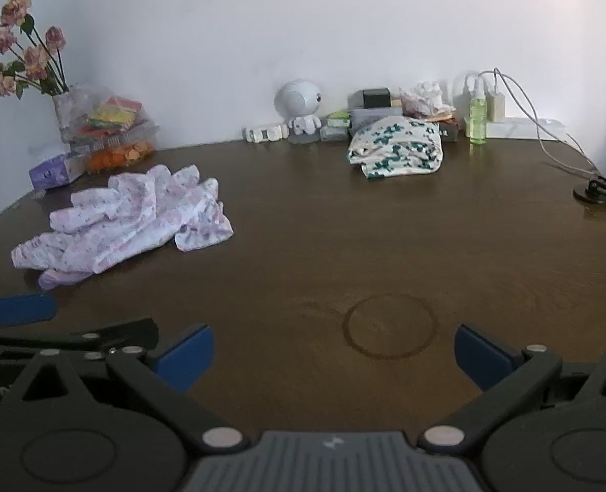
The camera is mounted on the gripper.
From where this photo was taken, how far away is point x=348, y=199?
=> 501 mm
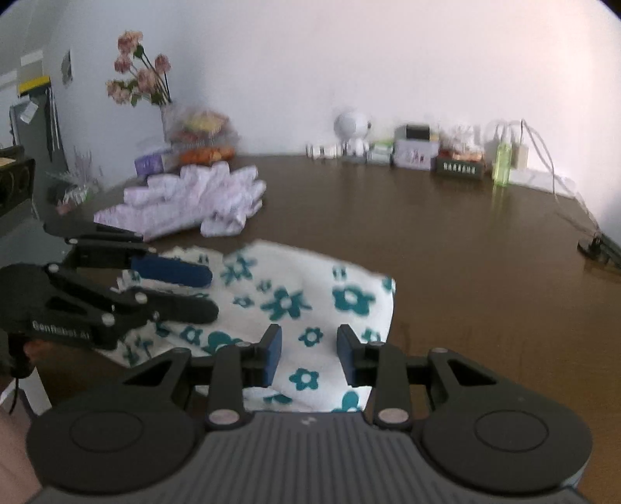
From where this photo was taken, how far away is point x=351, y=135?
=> 650 mm
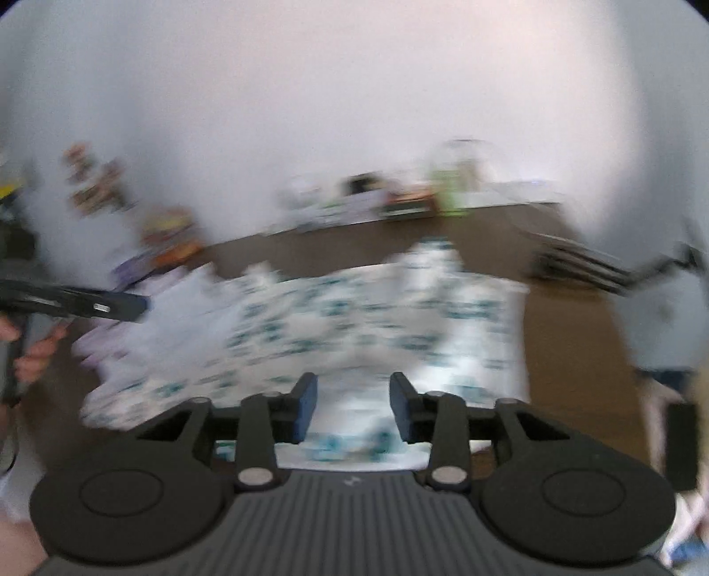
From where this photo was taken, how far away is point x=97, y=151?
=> 993 mm
